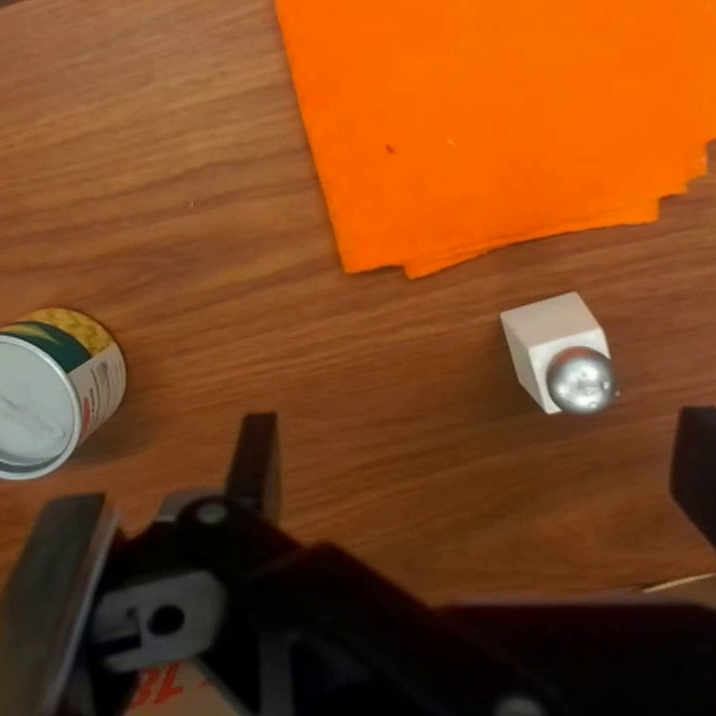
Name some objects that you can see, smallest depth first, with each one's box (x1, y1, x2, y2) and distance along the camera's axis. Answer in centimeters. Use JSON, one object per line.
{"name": "silver metal ball", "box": [545, 347, 618, 415], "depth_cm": 28.4}
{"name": "white block", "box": [500, 292, 610, 414], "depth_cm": 30.7}

